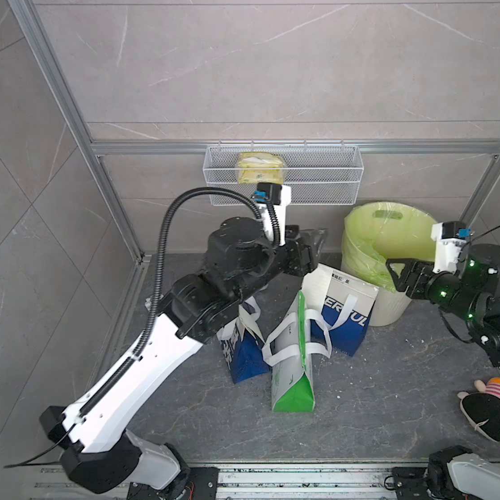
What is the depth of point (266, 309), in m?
1.072
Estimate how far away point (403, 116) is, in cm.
88.8
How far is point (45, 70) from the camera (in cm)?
77.0
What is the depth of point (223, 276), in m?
0.415
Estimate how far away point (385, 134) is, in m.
0.923
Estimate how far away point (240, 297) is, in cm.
45.8
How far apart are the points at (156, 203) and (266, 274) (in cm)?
78.1
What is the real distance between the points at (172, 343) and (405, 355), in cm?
77.8
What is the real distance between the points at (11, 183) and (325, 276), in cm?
73.3
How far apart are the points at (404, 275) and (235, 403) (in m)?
0.562
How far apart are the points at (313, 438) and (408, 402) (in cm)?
27.8
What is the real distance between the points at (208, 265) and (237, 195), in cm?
10.9
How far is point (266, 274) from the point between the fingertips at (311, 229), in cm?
15.5
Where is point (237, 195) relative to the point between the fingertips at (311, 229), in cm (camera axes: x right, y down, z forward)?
-11.8, -2.8, -12.6
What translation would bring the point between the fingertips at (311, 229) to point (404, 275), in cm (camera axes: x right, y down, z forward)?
16.8, 8.3, 0.3
